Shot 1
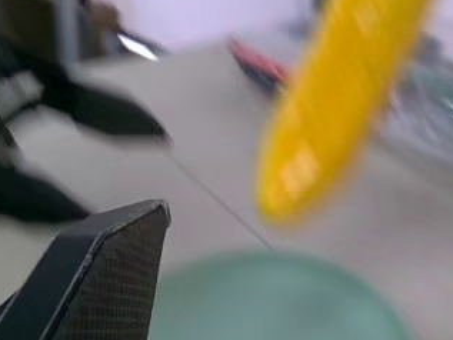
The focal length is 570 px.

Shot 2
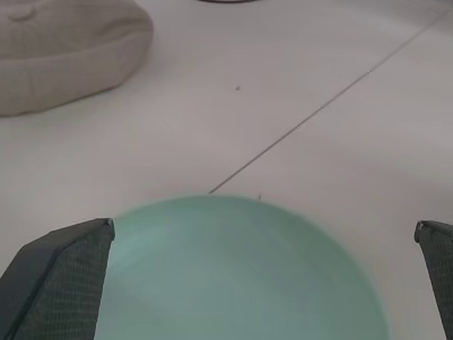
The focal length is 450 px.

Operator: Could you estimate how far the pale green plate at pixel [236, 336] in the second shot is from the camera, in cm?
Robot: Along the camera's viewing axis, the pale green plate at pixel [236, 336] in the second shot is 24.0 cm out.
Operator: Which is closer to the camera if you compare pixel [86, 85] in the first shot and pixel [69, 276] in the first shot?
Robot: Measured from the camera, the closer of pixel [86, 85] in the first shot and pixel [69, 276] in the first shot is pixel [69, 276] in the first shot.
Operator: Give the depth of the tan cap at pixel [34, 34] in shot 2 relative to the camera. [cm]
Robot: The distance between the lens and the tan cap at pixel [34, 34] in shot 2 is 44.9 cm.
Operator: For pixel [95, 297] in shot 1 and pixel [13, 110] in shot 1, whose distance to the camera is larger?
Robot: Between pixel [13, 110] in shot 1 and pixel [95, 297] in shot 1, the one that lies farther from the camera is pixel [13, 110] in shot 1.
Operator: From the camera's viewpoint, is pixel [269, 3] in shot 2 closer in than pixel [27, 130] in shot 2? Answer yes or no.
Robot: no
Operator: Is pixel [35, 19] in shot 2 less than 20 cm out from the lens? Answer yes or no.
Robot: no
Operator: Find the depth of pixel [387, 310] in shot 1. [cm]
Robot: Pixel [387, 310] in shot 1 is at a depth of 37.4 cm.
